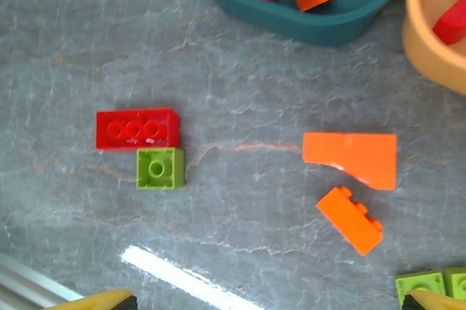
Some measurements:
Q: Suppose the small orange brick at (350, 220) gets nudged to the right in the picture; would it end up more centred?
A: no
Q: Would pulling the orange wedge to the left bring it closer to the centre of the photo?
A: yes
